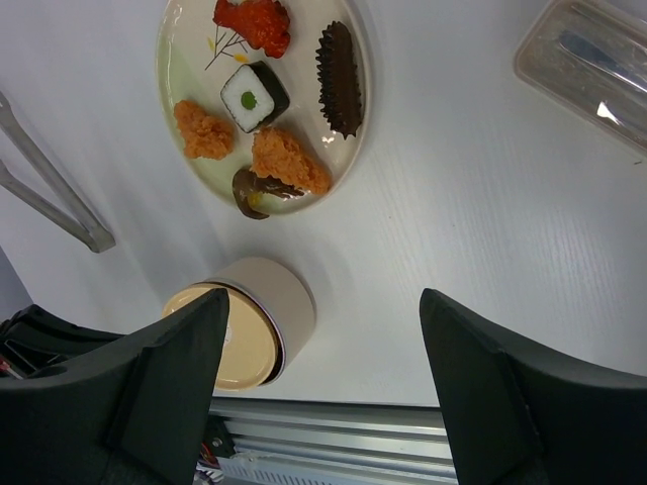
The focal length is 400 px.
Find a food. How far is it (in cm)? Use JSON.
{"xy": [255, 96], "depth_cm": 30.3}
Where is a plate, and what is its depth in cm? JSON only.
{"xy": [187, 40], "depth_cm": 33.8}
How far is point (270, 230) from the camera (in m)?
0.386
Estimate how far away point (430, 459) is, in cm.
40.4
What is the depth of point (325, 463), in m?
0.486
